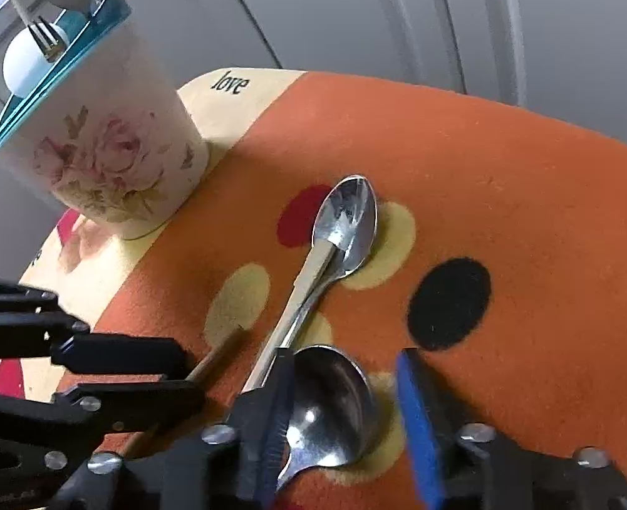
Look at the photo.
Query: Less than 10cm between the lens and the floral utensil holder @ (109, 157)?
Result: No
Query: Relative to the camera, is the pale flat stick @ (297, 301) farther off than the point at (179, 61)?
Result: No
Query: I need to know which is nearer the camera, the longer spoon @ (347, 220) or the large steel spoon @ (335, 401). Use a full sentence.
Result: Comparing the longer spoon @ (347, 220) and the large steel spoon @ (335, 401), the smaller distance from the camera belongs to the large steel spoon.
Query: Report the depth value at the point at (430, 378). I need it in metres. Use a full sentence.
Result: The distance from the camera to the point at (430, 378) is 0.101m.
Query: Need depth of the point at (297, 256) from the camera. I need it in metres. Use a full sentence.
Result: The estimated depth of the point at (297, 256) from the camera is 0.170m.
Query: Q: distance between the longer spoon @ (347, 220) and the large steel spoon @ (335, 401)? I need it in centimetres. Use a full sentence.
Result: distance from the longer spoon @ (347, 220) to the large steel spoon @ (335, 401) is roughly 7.2cm
